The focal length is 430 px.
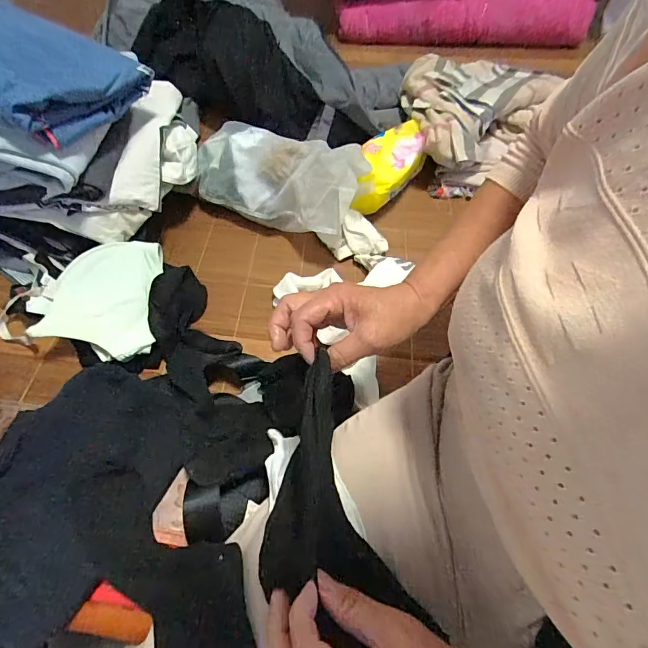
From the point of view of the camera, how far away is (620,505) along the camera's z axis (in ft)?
0.69

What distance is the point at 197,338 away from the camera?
1.809 feet

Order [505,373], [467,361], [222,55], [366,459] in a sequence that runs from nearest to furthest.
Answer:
[505,373] → [467,361] → [366,459] → [222,55]

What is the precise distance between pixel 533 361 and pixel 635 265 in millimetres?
64

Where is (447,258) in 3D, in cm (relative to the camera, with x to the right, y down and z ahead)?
(10.4, -6.0, 37.4)

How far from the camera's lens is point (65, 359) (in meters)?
0.53

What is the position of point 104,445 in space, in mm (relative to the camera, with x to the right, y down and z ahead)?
(-242, 129, 463)

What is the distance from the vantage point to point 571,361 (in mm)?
219

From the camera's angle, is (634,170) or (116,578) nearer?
(634,170)

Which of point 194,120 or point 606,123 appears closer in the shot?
point 606,123

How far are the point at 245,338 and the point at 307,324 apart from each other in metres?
0.24

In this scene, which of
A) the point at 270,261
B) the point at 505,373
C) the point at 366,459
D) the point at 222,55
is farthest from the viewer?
the point at 222,55

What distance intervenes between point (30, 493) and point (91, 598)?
11.9cm

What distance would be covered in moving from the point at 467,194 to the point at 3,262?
743 mm

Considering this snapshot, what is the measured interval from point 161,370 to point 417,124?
1.828 ft

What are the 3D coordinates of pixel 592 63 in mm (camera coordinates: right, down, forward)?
(183, -181, 291)

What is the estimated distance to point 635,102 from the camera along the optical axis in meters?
0.20

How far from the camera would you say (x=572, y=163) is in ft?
0.78

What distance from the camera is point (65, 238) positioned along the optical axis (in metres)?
0.55

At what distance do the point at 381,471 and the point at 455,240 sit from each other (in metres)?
0.22

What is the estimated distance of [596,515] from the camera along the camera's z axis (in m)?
0.22

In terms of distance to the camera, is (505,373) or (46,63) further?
(46,63)

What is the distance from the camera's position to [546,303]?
0.748ft
